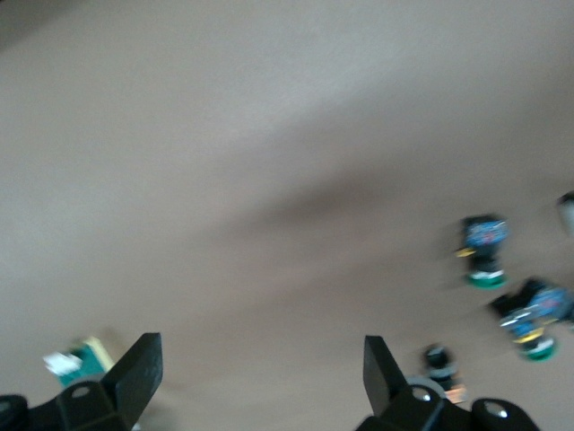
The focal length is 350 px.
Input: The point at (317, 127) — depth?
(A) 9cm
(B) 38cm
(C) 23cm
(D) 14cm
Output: B
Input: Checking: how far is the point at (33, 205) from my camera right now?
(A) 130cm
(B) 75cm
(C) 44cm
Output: C
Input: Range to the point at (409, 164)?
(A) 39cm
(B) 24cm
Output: A
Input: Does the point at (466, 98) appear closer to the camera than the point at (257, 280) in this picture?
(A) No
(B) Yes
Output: B
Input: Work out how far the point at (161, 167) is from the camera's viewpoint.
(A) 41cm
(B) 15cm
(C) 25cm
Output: A
